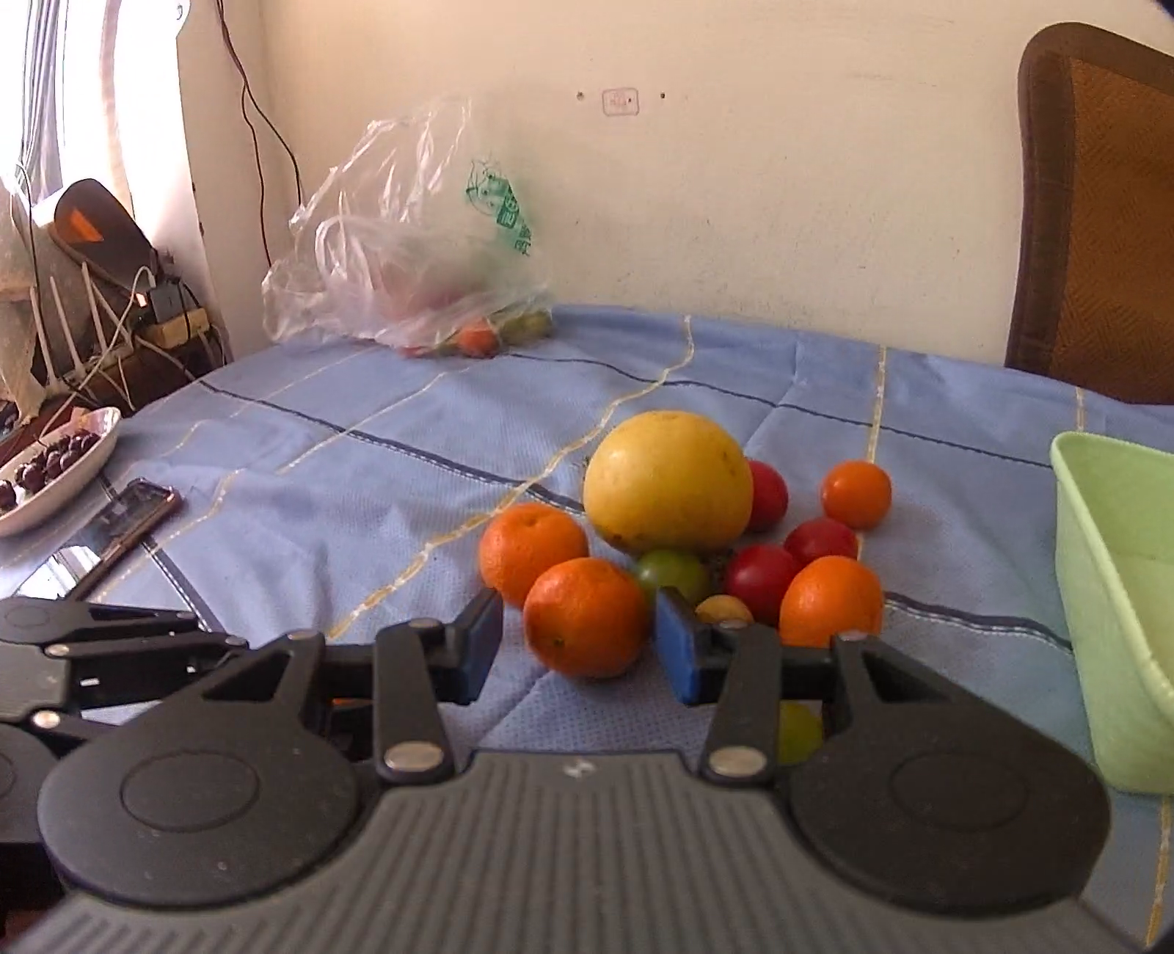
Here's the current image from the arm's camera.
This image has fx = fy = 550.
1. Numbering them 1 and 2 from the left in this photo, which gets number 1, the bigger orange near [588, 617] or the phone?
The phone
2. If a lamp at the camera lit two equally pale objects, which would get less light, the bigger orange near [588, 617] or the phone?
The phone
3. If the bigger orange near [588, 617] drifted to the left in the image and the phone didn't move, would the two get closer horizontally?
Yes
